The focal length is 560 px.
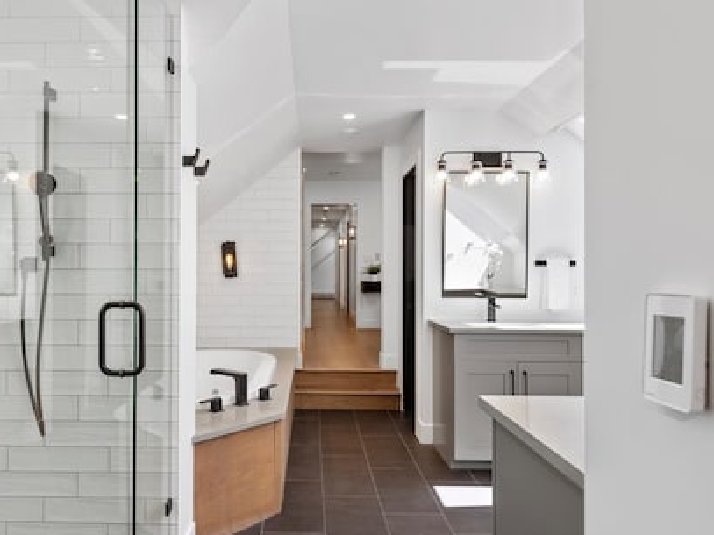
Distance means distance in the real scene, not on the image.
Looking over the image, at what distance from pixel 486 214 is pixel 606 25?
3604 mm

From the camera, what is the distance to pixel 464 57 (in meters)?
3.27

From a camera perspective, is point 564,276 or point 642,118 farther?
point 564,276

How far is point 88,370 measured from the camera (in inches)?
70.8

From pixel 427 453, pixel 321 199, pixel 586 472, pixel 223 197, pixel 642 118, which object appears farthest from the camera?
pixel 321 199

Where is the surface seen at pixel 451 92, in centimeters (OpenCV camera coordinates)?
(63, -121, 392)

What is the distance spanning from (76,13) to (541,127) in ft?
11.0

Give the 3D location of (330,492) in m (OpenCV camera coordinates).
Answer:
(-0.17, 1.32, 3.30)

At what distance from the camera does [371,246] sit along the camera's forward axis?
32.3 ft

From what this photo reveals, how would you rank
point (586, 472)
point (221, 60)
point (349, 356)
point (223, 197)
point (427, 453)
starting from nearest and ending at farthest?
point (586, 472) → point (221, 60) → point (427, 453) → point (223, 197) → point (349, 356)

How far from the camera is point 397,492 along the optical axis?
3350 millimetres

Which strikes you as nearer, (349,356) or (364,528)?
(364,528)

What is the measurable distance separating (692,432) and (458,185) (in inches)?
150

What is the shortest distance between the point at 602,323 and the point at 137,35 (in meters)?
1.89

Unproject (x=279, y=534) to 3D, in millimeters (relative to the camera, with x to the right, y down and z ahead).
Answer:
(-389, 1313, 2731)

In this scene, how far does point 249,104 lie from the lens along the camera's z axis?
3486 millimetres

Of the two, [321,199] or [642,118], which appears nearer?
[642,118]

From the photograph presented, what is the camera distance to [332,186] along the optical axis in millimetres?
9240

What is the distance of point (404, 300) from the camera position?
544 centimetres

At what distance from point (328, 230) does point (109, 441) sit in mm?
13446

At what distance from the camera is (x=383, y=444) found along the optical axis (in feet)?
14.0

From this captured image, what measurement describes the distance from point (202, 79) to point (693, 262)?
2554 millimetres

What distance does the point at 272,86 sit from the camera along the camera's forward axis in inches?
136
